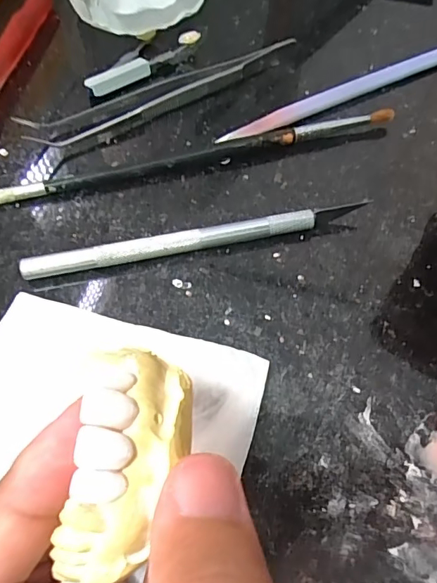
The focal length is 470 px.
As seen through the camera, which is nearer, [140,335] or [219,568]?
[219,568]

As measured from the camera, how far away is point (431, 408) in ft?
0.506

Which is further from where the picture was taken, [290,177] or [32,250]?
[290,177]

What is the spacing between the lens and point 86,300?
6.99 inches

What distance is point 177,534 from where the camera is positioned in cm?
7.6

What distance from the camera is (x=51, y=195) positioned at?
0.671 ft

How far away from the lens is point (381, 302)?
0.178m

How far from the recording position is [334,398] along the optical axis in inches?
6.17

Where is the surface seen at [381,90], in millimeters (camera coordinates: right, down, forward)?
(84, -101, 246)

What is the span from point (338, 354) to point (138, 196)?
0.108 metres

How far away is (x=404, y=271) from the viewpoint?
0.610ft

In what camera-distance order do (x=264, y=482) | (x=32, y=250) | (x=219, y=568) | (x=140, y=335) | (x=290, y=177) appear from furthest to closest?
(x=290, y=177)
(x=32, y=250)
(x=140, y=335)
(x=264, y=482)
(x=219, y=568)

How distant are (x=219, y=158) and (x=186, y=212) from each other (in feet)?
0.107

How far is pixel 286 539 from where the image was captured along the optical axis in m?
0.132

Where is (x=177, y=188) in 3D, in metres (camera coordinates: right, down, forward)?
(-0.017, -0.044, 0.210)

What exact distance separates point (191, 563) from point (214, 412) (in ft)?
0.265

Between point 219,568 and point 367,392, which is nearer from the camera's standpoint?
point 219,568

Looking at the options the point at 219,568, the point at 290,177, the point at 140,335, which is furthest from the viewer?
the point at 290,177

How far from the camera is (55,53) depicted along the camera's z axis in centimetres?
26.2

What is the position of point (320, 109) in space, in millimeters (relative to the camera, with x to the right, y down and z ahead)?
(50, -87, 236)

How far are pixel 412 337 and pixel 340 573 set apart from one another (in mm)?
86

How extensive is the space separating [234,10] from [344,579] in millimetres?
287
